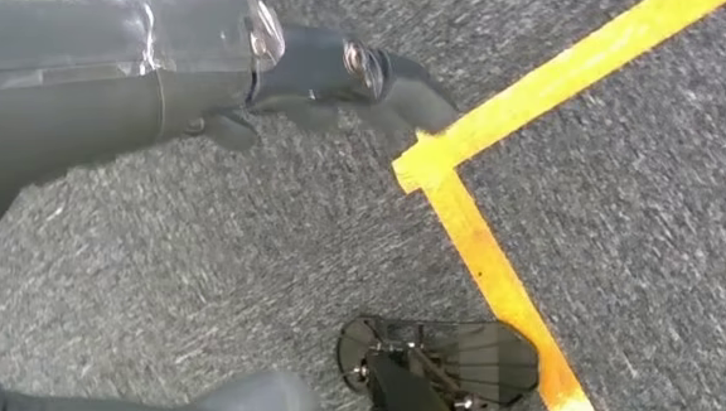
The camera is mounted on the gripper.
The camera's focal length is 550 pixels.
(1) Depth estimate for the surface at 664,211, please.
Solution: 50.6 centimeters
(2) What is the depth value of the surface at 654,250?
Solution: 50.8 centimeters
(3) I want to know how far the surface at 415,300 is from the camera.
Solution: 58.5 centimeters
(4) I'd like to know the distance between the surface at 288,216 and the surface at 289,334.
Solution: 14.1 centimeters
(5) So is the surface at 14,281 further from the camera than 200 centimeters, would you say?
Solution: no
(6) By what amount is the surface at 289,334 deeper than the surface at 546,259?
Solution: 9.6 centimeters
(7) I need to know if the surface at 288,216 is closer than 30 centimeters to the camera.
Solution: no
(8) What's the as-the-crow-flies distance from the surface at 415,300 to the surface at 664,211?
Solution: 25.0 centimeters
